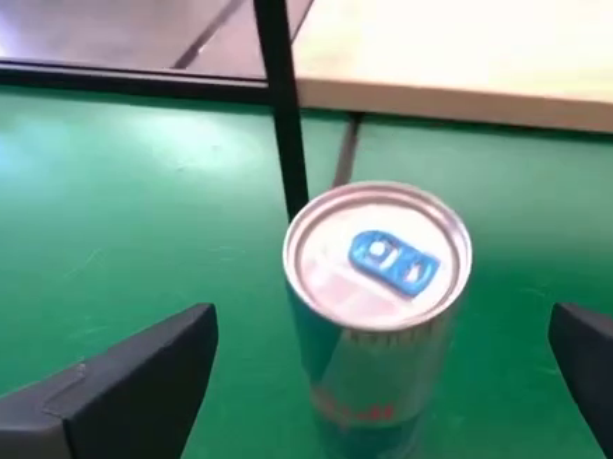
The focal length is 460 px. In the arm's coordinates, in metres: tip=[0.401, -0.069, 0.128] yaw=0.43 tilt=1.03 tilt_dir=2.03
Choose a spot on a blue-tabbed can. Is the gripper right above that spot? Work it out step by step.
Blue-tabbed can: at (378, 321)
Going straight down, the gripper lands at: (394, 352)
Offset right in the image: about -0.005 m
Offset up in the image: about 0.004 m
Image right, in the arm's axes = (cos(yaw), sin(yaw)) = (cos(0.43), sin(0.43)) = (0.909, 0.417)
Image up, in the arm's axes = (-sin(yaw), cos(yaw)) = (-0.417, 0.909)
Move = offset right * image right + offset up * image up = -0.005 * (0.909, 0.417) + 0.004 * (-0.417, 0.909) = (-0.006, 0.002) m
Goal = tip + move = (0.401, -0.069) + (-0.006, 0.002) = (0.395, -0.067) m
Length of the move = sqrt((-0.006)^2 + 0.002^2) = 0.006 m
Lined up (within 0.02 m)? 0.006 < 0.02, so yes
